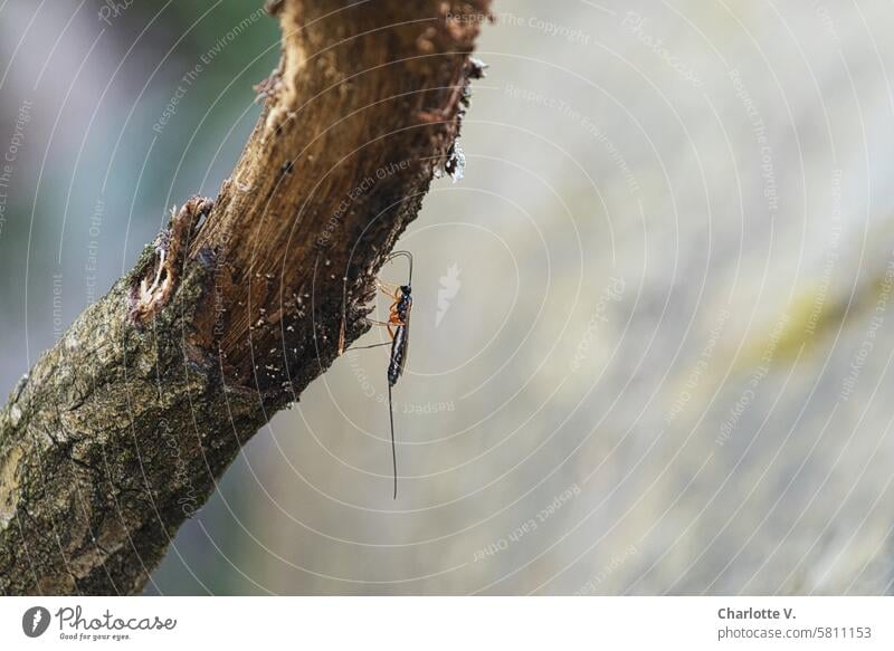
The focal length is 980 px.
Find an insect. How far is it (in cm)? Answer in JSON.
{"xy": [395, 343], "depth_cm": 10.5}
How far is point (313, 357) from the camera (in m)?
0.081
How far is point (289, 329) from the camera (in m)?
0.078
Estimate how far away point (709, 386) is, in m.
0.121
